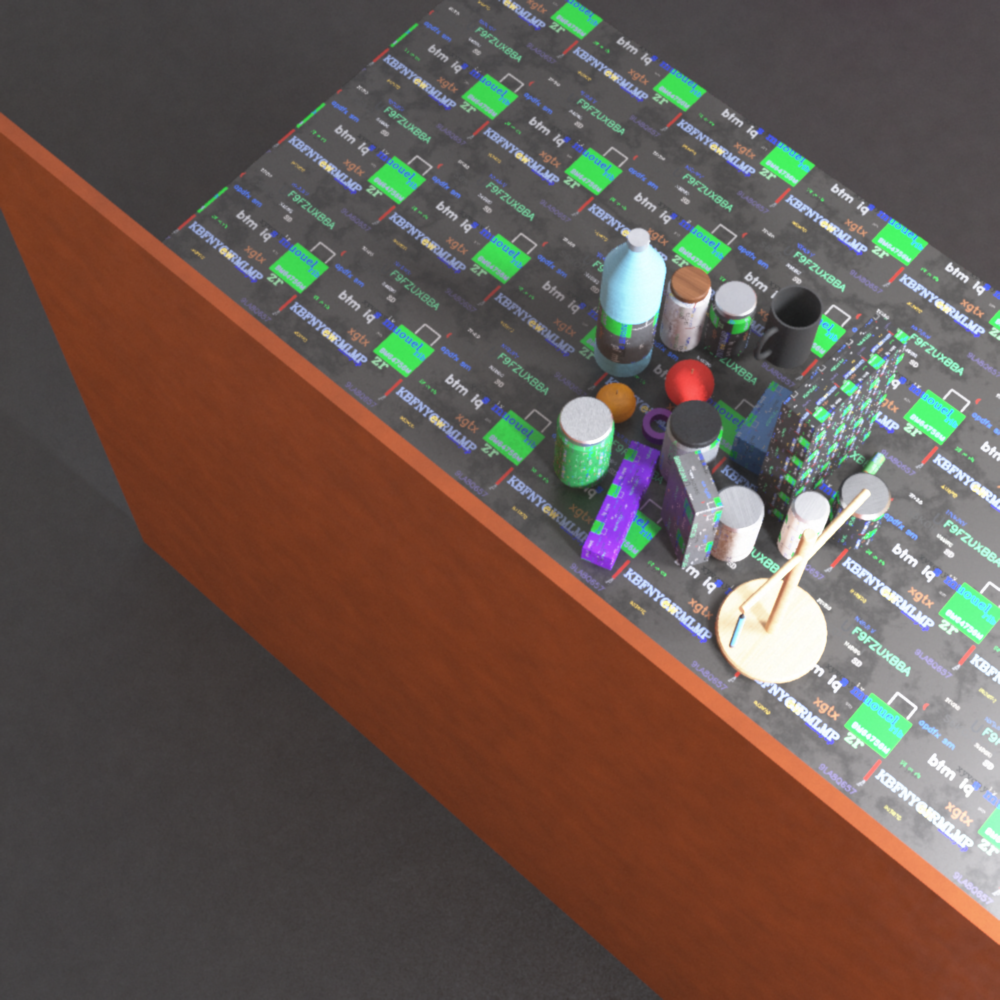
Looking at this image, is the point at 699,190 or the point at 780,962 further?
the point at 699,190

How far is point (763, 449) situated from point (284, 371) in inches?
31.60

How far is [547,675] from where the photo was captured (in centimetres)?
216.1

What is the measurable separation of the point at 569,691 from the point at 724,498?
1.477 feet

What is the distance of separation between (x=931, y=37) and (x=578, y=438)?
2.006 metres

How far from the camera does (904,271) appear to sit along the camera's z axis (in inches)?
108.06

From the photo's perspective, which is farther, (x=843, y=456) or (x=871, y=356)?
(x=843, y=456)

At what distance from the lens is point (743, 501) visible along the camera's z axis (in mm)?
2448

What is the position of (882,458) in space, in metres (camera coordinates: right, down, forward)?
(0.566, -0.061, 2.584)

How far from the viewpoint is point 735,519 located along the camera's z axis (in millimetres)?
2436

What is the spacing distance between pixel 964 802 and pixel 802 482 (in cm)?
49.0

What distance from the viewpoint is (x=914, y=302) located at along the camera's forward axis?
2.720 m

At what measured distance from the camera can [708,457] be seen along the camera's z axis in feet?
8.168

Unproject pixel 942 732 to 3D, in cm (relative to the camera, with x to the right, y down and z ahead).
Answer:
(61.3, 32.2, 242.0)

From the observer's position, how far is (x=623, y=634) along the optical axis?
6.145 ft

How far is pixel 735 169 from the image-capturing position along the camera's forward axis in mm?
2826
